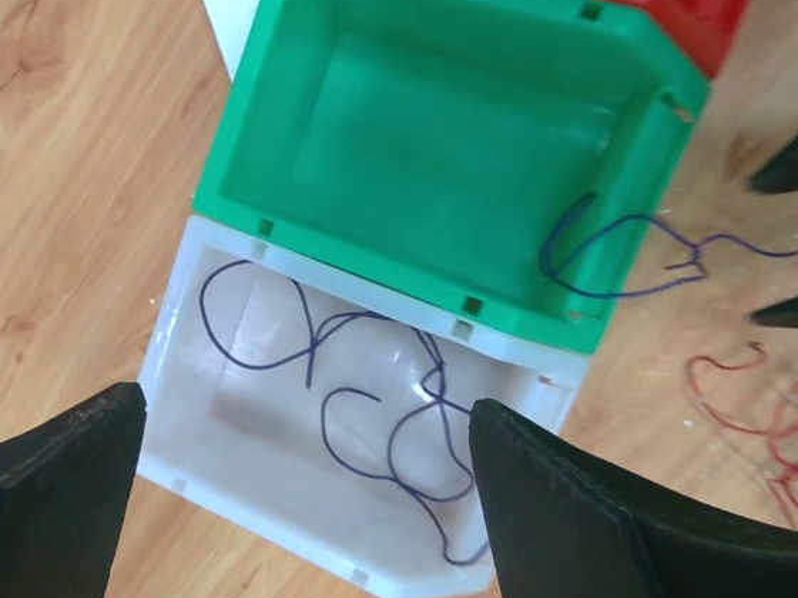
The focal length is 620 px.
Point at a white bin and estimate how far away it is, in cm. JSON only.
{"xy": [235, 452], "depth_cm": 29.4}
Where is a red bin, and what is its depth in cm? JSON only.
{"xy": [701, 24], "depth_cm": 22.7}
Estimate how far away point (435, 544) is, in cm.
27.3
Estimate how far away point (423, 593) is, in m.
0.260
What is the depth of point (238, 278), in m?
0.313
